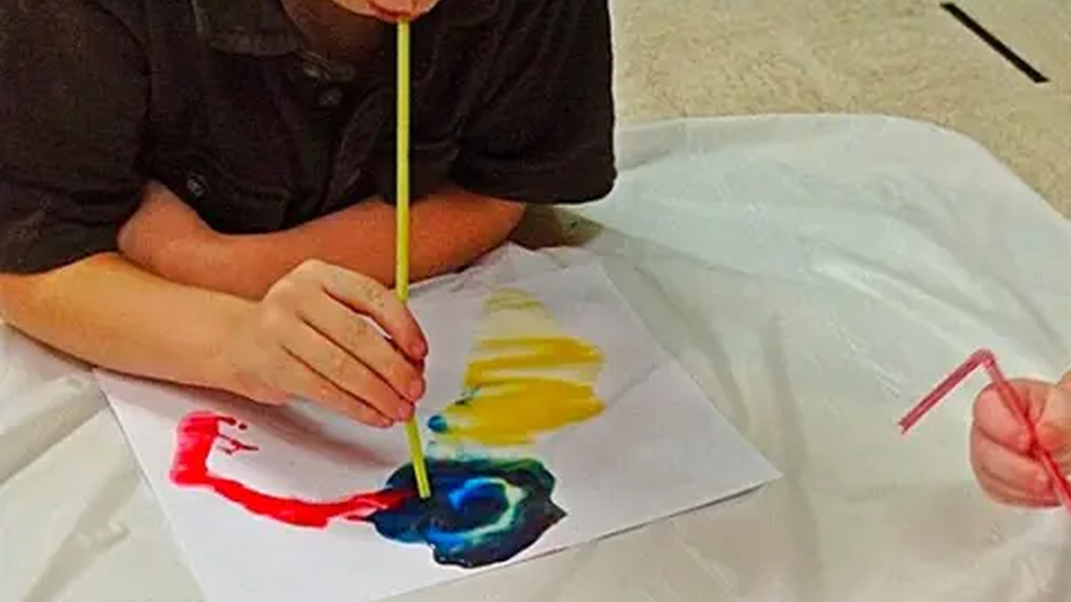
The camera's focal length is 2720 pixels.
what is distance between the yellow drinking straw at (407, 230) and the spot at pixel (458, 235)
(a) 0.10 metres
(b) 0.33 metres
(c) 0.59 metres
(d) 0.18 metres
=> a
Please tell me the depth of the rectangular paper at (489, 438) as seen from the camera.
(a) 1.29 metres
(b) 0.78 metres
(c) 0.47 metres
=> a
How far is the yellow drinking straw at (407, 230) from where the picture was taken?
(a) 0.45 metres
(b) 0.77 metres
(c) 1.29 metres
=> c
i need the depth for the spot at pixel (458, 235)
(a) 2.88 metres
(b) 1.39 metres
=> b
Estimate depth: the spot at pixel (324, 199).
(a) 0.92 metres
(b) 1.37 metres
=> b
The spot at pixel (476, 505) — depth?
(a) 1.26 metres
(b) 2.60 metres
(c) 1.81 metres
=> a
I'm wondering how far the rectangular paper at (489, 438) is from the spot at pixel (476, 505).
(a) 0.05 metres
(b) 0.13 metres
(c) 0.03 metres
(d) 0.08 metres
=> a
